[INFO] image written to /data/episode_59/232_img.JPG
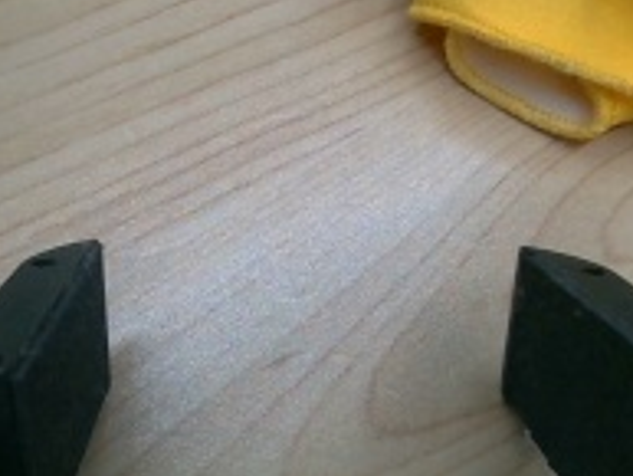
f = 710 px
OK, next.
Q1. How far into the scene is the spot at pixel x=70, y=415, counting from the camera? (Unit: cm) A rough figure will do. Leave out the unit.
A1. 8

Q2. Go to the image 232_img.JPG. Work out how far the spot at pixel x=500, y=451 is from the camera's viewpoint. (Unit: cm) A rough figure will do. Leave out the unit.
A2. 11

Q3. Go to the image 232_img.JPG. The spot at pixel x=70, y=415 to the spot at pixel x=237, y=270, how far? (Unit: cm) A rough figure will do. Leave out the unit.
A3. 5

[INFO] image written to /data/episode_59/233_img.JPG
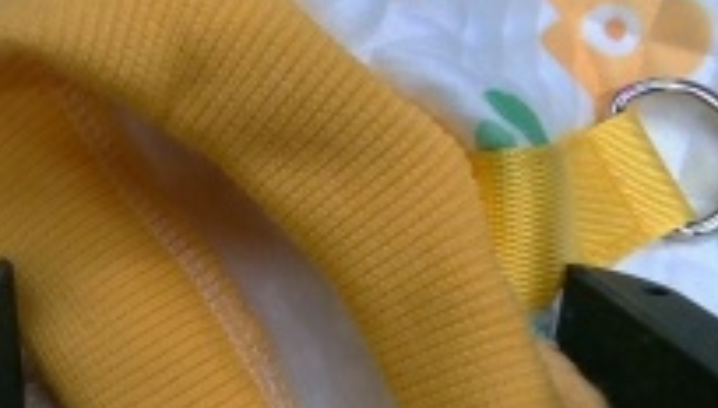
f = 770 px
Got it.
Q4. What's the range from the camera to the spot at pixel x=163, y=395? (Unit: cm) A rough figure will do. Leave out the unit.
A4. 8

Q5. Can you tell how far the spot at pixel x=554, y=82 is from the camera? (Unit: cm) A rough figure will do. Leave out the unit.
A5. 13

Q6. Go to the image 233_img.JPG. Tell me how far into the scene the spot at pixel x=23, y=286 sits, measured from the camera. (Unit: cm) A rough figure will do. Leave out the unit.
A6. 8

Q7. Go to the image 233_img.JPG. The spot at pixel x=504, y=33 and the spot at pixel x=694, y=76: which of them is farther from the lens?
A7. spot at pixel x=694, y=76

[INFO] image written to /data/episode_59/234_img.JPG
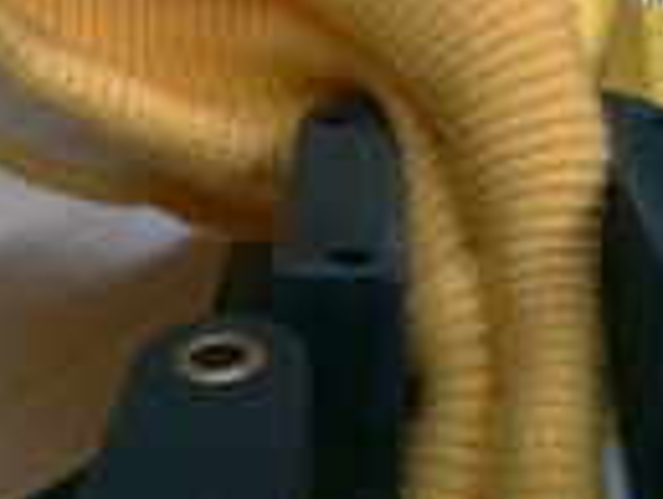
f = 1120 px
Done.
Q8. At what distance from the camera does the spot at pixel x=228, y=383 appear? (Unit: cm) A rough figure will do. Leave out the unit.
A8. 7

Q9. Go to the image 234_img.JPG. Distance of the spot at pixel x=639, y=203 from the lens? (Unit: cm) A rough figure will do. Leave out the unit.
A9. 8

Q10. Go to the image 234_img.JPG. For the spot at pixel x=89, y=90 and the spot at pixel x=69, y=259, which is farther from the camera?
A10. spot at pixel x=69, y=259

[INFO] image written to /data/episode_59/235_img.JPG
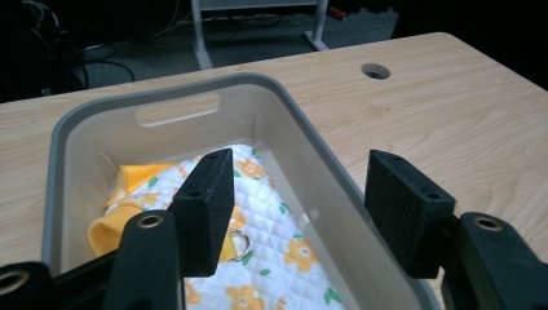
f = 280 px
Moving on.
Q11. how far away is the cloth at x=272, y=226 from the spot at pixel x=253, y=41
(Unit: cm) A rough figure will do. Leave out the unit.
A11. 172

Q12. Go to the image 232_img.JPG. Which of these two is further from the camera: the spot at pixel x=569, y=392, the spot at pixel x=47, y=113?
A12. spot at pixel x=47, y=113

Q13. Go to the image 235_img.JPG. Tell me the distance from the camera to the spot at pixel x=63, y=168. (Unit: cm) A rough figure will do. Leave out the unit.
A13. 20

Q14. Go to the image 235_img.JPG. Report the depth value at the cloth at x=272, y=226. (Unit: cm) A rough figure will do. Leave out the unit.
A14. 23

